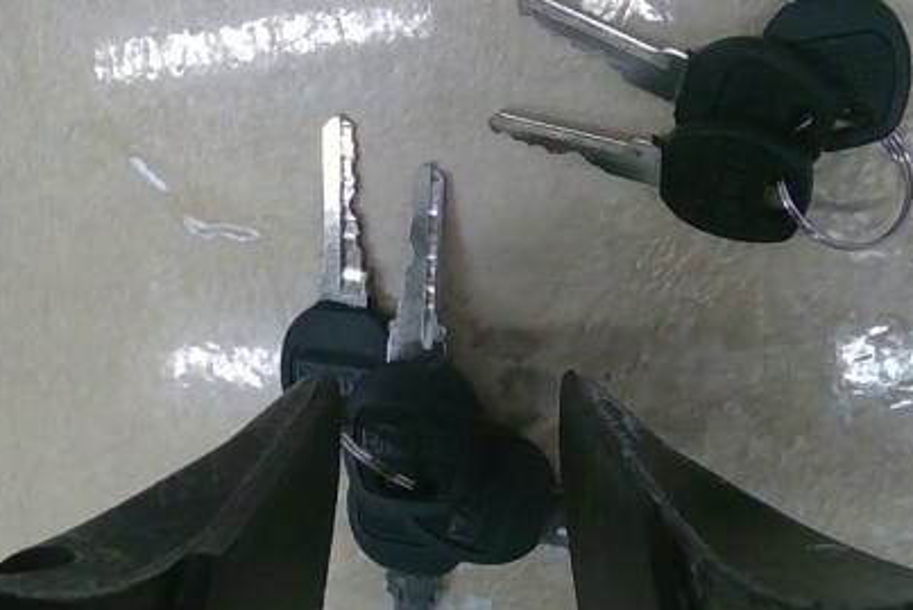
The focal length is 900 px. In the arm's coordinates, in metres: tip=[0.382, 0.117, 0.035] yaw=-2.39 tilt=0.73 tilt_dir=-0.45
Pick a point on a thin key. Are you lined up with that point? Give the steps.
Thin key: at (415, 590)
Going straight down, the gripper lands at: (472, 368)
Error right in the picture ~ -0.013 m
Error up in the picture ~ -0.051 m
Picture right, in the arm's axes = (cos(yaw), sin(yaw)) = (cos(-2.39), sin(-2.39)) = (-0.731, -0.683)
Picture up, in the arm's axes = (-sin(yaw), cos(yaw)) = (0.683, -0.731)
Move = error right * picture right + error up * picture up = -0.013 * (-0.731, -0.683) + (-0.051) * (0.683, -0.731) = (-0.025, 0.046) m
New position = tip + move = (0.382, 0.117) + (-0.025, 0.046) = (0.357, 0.163) m
Distance to move = sqrt((-0.025)**2 + 0.046**2) = 0.052 m
Lined up (within 0.02 m)? 0.052 >= 0.02, so no
